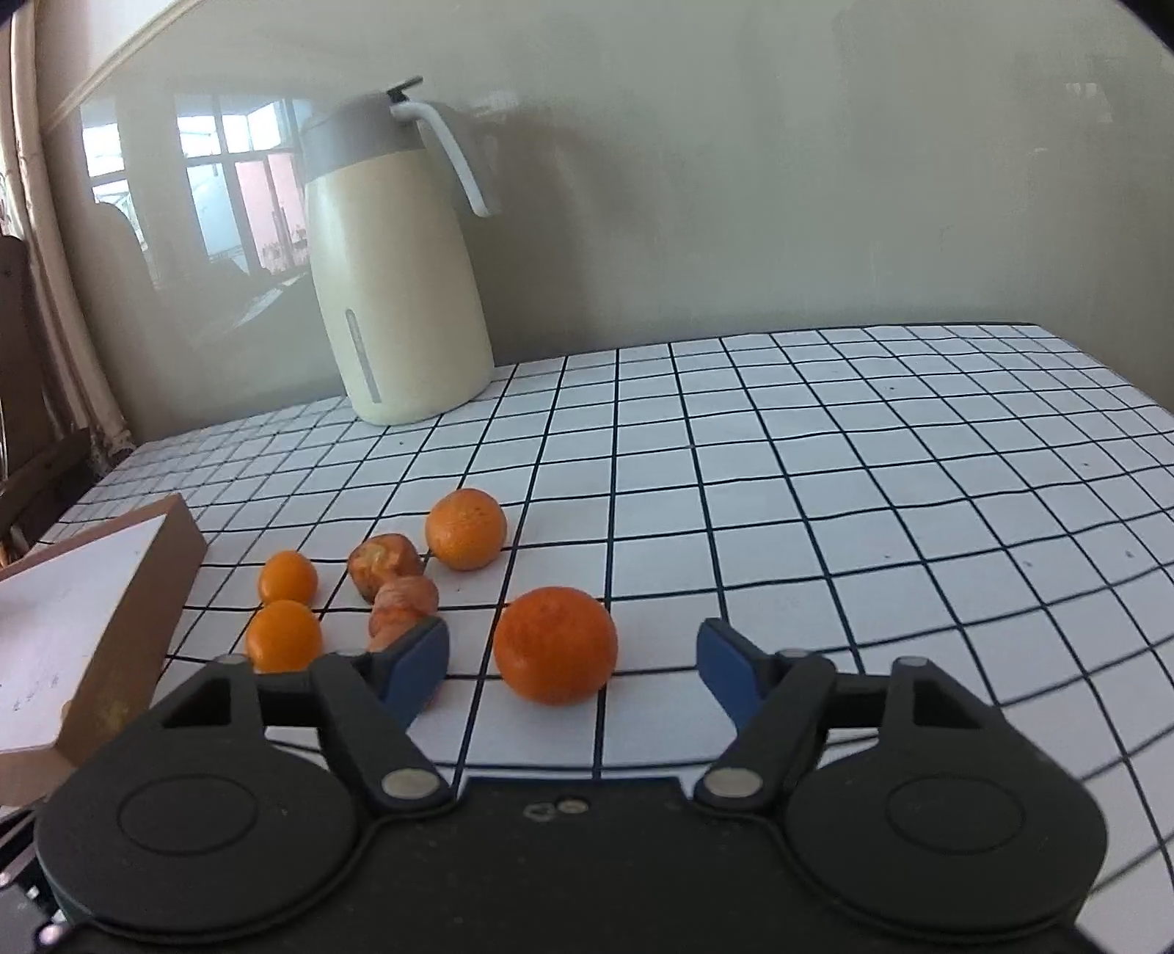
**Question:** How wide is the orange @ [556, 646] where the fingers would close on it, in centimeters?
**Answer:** around 4.2 centimeters

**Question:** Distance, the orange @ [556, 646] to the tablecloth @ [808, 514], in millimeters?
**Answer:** around 144 millimeters

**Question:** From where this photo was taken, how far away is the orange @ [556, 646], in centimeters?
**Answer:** around 17.0 centimeters

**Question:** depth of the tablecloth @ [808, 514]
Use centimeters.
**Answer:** around 24.5 centimeters

